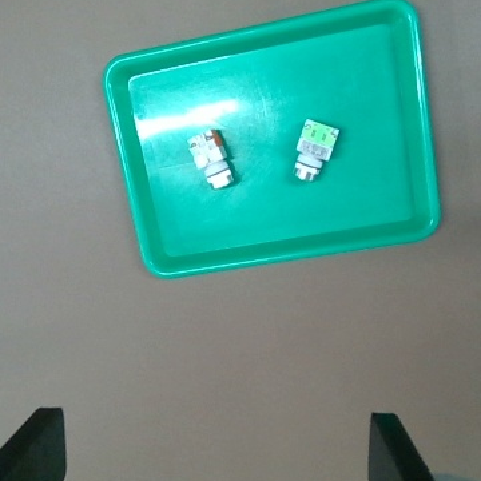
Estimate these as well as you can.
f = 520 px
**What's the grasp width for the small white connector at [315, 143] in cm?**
3.5 centimeters.

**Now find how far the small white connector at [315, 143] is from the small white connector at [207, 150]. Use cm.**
11.5 centimeters.

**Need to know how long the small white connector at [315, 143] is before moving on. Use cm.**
6.0 centimeters.

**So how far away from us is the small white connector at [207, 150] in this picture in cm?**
55.5 centimeters.

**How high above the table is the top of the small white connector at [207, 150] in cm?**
3.7 centimeters.

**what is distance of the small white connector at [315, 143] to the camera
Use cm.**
54.8 centimeters.

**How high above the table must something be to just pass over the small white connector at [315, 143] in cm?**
3.2 centimeters.

